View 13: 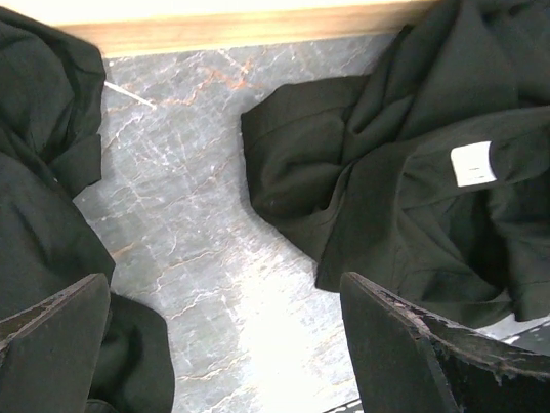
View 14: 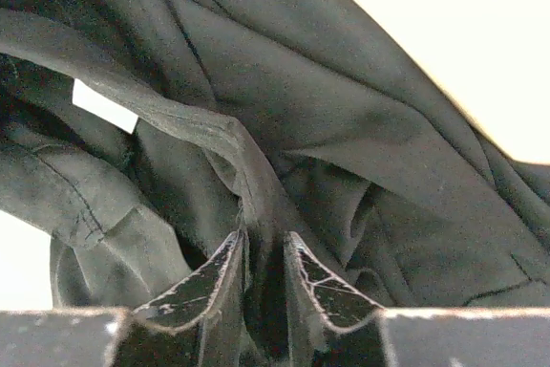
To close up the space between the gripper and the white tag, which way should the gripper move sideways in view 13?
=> right
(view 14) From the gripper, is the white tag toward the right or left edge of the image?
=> left
